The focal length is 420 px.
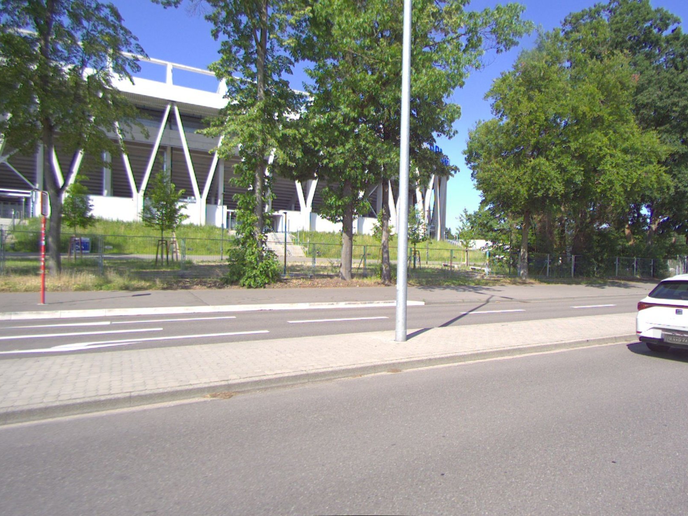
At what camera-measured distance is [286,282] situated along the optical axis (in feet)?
65.4

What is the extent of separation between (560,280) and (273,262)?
21.2m

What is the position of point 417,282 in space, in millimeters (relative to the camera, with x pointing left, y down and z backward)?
(-4060, 1293, -23199)

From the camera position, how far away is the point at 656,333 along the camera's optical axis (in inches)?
242

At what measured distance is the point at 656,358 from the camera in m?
6.53

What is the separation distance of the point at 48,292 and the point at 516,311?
15.4m

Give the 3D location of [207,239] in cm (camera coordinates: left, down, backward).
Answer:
(1707, -220, -5409)

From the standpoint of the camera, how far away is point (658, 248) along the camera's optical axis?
42.0 meters

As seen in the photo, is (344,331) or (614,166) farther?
(614,166)

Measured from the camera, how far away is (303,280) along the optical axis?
20671 millimetres

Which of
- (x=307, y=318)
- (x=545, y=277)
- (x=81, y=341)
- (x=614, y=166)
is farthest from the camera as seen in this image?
(x=545, y=277)

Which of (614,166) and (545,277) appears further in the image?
(545,277)

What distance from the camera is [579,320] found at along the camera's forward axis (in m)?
10.4

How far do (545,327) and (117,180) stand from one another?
78.0 metres

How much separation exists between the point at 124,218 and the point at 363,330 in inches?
2135

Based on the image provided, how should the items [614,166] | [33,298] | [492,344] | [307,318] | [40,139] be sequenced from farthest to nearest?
[614,166], [40,139], [33,298], [307,318], [492,344]

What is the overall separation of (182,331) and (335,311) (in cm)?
475

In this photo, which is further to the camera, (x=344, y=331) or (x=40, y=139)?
(x=40, y=139)

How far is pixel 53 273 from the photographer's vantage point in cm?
1717

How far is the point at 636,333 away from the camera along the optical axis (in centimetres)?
639

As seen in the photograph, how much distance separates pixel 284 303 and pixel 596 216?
32.8 metres

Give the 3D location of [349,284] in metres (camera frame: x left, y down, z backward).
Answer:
(-0.27, 1.27, -20.77)

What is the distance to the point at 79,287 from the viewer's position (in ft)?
52.8
